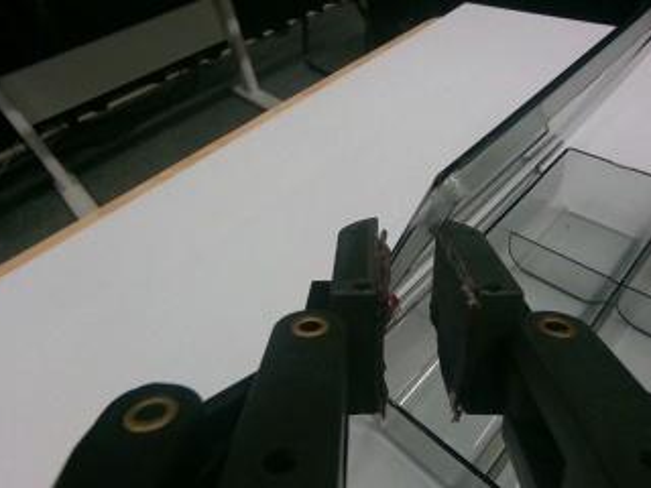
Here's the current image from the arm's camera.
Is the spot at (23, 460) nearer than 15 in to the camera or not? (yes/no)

Yes

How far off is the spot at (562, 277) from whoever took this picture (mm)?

229 mm or so.

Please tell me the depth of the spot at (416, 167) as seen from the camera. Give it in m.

Approximately 0.328 m.

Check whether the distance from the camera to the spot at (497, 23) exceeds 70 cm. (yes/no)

No

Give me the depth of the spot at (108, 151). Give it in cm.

167.0 cm.

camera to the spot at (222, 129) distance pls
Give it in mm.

Its depth is about 1649 mm.

